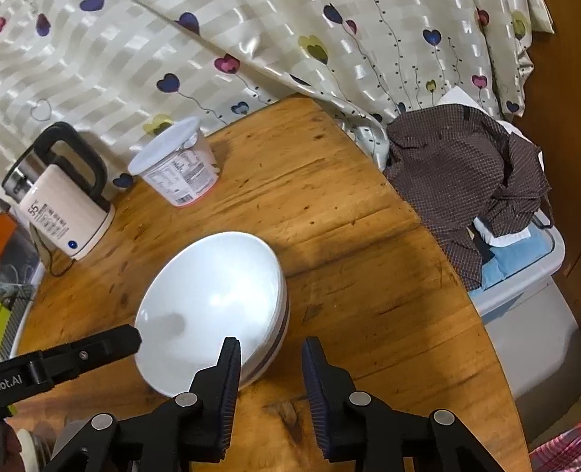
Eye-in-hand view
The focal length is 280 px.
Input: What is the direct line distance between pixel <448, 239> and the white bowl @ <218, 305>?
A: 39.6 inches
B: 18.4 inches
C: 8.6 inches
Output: B
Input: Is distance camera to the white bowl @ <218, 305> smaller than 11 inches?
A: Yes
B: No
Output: A
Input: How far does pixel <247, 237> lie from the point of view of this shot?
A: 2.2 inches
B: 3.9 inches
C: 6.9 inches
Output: C
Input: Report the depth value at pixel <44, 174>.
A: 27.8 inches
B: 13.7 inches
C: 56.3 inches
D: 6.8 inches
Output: B
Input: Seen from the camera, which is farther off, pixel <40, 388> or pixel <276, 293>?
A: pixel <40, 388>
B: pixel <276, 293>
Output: B
